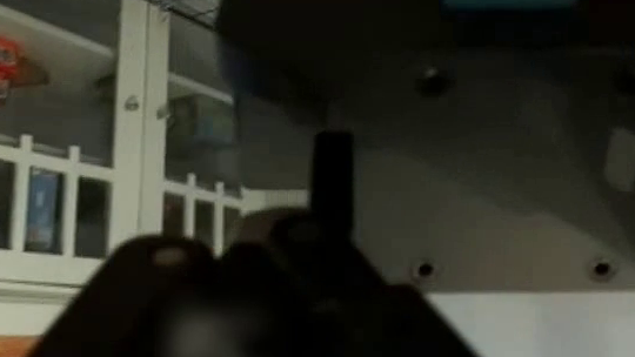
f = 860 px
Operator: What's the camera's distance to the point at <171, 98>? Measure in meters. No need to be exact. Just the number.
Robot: 2.2
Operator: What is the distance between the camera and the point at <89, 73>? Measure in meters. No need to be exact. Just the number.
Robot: 2.1
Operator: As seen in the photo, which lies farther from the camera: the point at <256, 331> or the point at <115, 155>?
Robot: point at <115, 155>
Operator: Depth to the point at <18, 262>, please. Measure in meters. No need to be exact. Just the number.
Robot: 1.7
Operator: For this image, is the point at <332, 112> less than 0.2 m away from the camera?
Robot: yes
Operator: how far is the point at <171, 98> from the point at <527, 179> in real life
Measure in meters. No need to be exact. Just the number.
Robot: 2.1
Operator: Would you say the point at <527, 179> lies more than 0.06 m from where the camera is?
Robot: yes
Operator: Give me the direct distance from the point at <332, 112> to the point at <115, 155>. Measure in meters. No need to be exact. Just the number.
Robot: 1.9
